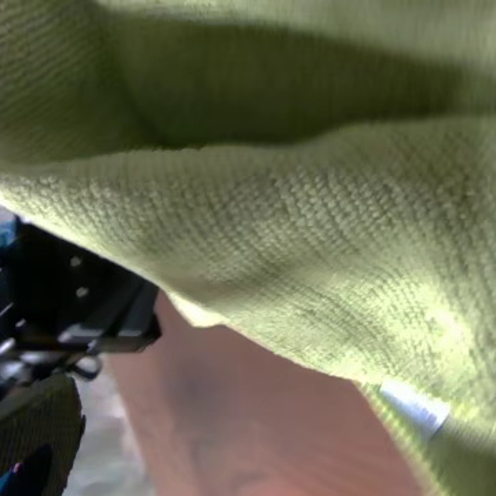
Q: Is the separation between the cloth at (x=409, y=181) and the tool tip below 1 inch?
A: no
